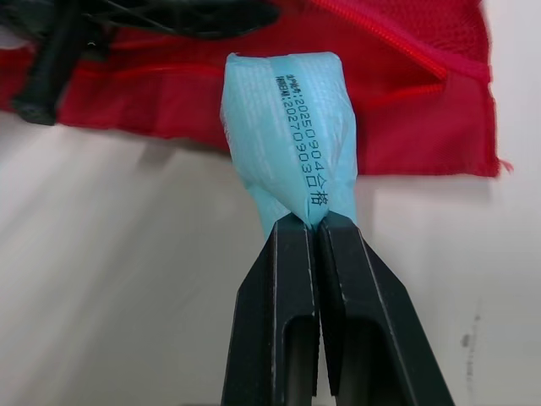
Wider than 2 cm? I mean the light blue plastic packet at column 286, row 127. Answer yes or no.
yes
